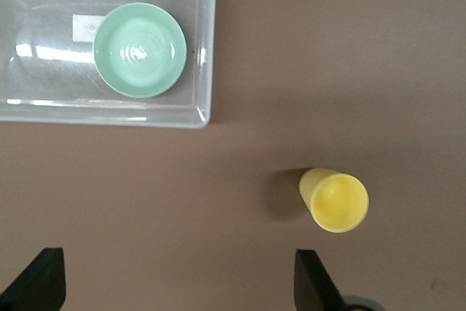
What's the minimum gripper opening that fits around the cup @ 337,201? Answer in a sentence.
I'd put it at 0.075m.

To pick up the mint-green bowl @ 138,45, how wide is it across? Answer in a sentence.
I'd estimate 0.125m.

Straight-line distance, the cup @ 337,201 to the mint-green bowl @ 138,45? Tell me briefly.
Looks like 0.350m.

Along the viewing direction, how far away is the mint-green bowl @ 138,45? Tell me briefly.
Close to 0.543m.

